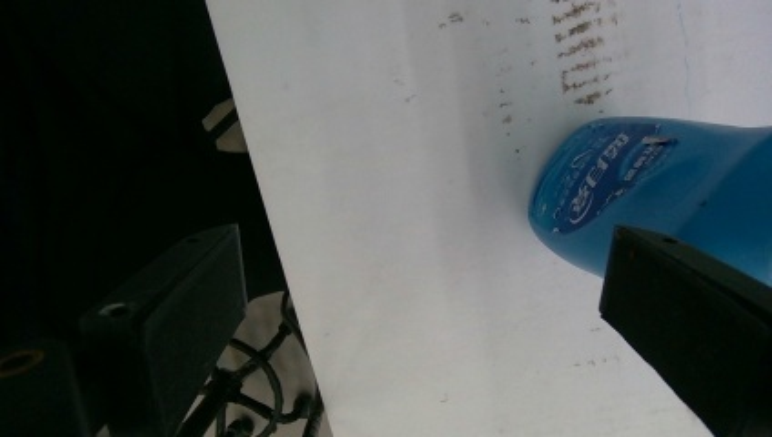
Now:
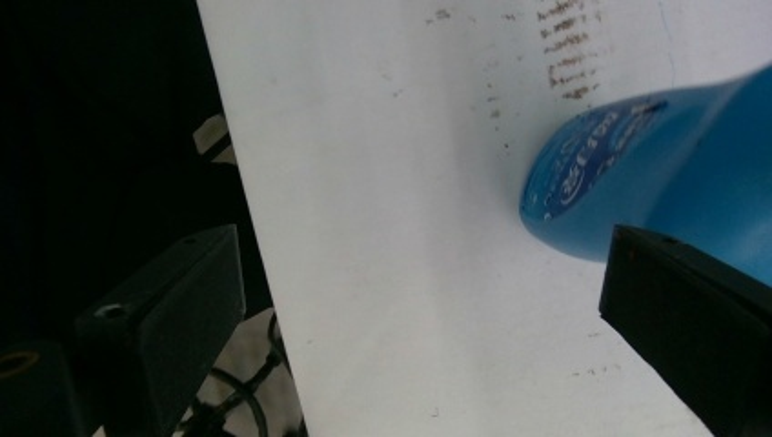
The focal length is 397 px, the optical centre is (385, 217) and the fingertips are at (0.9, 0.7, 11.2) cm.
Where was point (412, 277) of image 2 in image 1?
[424, 275]
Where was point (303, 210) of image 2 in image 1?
[317, 211]
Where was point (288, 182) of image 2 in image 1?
[302, 185]
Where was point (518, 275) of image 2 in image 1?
[525, 275]
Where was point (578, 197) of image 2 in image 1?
[586, 220]
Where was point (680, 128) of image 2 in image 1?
[690, 174]
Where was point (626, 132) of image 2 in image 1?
[636, 164]
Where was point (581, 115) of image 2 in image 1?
[593, 125]
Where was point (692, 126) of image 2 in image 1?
[702, 175]
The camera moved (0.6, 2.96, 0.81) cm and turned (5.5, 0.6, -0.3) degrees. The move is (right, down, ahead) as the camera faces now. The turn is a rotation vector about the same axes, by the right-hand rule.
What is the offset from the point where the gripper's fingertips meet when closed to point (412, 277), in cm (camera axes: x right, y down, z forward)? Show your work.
Same point in image 1: (424, 275)
Lens distortion: small
Without the rotation = (424, 275) rotated by (-5.5, -0.6, 0.3) degrees = (420, 315)
Disparity in y = 315 - 277 = 38 px
Pixels from centre = 315 - 217 = 98 px
Depth = (focal length × move down - pixels from centre × move ahead) / disparity = (397 × 2.96 - 98 × 0.81) / 38 = (1175.12 - 79.38) / 38 = 1095.74 / 38 = 28.8 cm
Right of the camera = (x - centre x) × depth / focal length = (412 - 385) × 28.8 / 397 = 2.0 cm
Down from the camera = (y - centre y) × depth / focal length = (277 - 217) × 28.8 / 397 = 4.4 cm
From the fingertips = (right, down, depth) - fingertips = (2.0, 4.4, 28.8) - (0.9, 0.7, 11.2) = (1.1, 3.7, 17.6) cm
Would closing now pinch that exact spot? no
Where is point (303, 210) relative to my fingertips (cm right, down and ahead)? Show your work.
Same point in image 1: (317, 211)
Lens distortion: small
Without the rotation = (317, 211) rotated by (-5.5, -0.6, 0.3) degrees = (312, 249)
Disparity in y = 249 - 210 = 39 px
Pixels from centre = 249 - 217 = 32 px
Depth = (focal length × move down - pixels from centre × move ahead) / disparity = (397 × 2.96 - 32 × 0.81) / 39 = (1175.12 - 25.92) / 39 = 1149.2 / 39 = 29.5 cm
Right of the camera = (x - centre x) × depth / focal length = (303 - 385) × 29.5 / 397 = -6.1 cm
Down from the camera = (y - centre y) × depth / focal length = (210 - 217) × 29.5 / 397 = -0.5 cm
From the fingertips = (right, down, depth) - fingertips = (-6.1, -0.5, 29.5) - (0.9, 0.7, 11.2) = (-7.0, -1.2, 18.3) cm
Would closing now pinch that exact spot? no
